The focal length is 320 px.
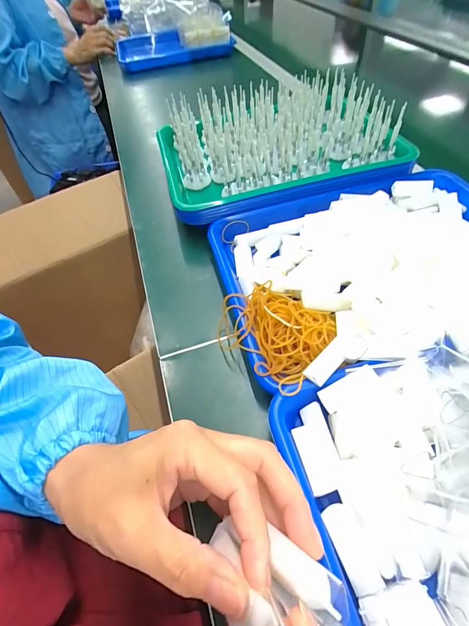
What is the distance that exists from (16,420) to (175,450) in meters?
0.128

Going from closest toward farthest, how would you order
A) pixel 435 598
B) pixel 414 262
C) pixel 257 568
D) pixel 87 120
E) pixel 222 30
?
pixel 257 568
pixel 435 598
pixel 414 262
pixel 222 30
pixel 87 120

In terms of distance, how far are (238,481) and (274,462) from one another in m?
0.032

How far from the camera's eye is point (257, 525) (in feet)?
0.498

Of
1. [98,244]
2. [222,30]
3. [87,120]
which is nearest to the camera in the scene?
[98,244]

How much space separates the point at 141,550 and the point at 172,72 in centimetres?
108.9

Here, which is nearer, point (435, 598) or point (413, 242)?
point (435, 598)

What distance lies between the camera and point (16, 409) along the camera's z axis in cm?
21.8

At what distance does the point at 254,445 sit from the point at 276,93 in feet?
1.772

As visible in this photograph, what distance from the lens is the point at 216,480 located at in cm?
16.1

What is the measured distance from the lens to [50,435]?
0.204 meters

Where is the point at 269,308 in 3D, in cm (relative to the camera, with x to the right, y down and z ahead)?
(3.3, -0.4, 30.3)

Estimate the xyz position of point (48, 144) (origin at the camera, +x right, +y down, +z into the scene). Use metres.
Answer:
(-0.662, -0.601, 1.152)

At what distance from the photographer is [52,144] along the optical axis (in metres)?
1.158

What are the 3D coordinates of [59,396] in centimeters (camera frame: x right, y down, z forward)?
(-12.4, 5.9, 22.9)

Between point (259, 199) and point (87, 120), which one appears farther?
point (87, 120)

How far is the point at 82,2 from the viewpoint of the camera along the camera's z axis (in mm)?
1020

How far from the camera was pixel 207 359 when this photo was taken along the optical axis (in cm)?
31.5

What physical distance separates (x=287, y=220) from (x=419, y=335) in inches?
8.26

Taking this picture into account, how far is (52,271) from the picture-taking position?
87.3 centimetres

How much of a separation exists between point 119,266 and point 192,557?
2.629 feet

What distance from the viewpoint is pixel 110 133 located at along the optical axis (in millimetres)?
1229

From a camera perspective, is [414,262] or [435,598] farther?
[414,262]
